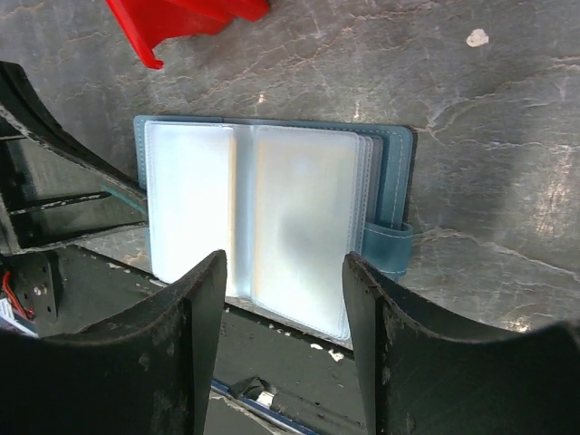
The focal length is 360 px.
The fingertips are 39 millimeters off the table.
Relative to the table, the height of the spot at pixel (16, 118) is 67 millimeters.
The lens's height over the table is 161 millimeters.
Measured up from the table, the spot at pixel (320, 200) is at 17 millimeters.
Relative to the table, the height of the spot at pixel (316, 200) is 17 millimeters.
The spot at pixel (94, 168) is 38 millimeters above the table.
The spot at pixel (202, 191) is 16 millimeters above the table.
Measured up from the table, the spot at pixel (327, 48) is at 0 millimeters.
